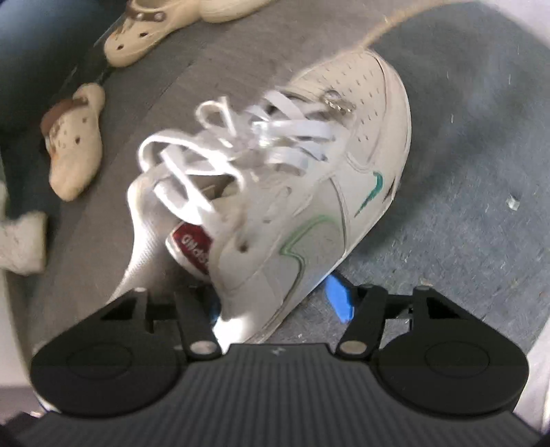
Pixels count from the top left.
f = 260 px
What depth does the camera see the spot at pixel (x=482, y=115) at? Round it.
16cm.
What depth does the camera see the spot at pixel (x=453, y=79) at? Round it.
17cm.
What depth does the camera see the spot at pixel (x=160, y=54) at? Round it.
32cm.
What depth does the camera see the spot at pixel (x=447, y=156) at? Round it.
16cm.
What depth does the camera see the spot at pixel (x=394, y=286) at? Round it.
16cm.
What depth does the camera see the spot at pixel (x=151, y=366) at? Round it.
5cm.
